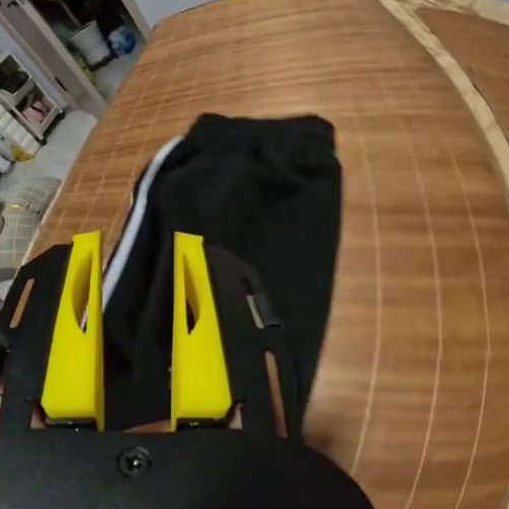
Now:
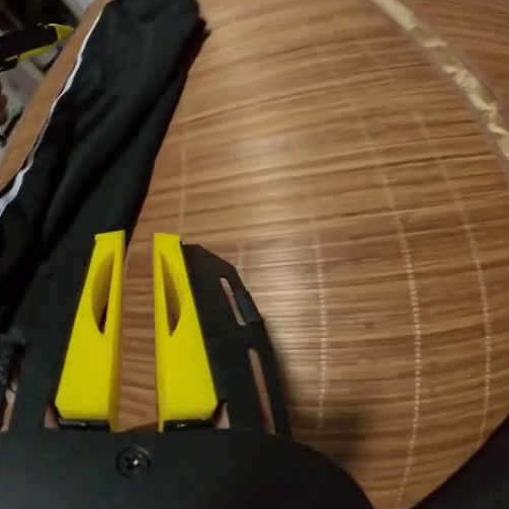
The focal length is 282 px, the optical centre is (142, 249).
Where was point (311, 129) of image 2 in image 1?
[387, 342]
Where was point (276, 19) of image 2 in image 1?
[379, 143]
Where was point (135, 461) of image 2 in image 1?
on the gripper
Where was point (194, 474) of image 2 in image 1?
on the gripper
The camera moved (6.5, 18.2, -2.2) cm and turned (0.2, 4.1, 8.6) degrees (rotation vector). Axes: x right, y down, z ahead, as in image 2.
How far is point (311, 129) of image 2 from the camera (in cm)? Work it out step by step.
Same point in image 1: (387, 342)
Lens distortion: too large to triangulate
Estimated depth ~ 24.9 cm
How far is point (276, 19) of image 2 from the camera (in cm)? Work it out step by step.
Same point in image 1: (379, 143)
Lens distortion: too large to triangulate
Estimated depth ~ 34.5 cm
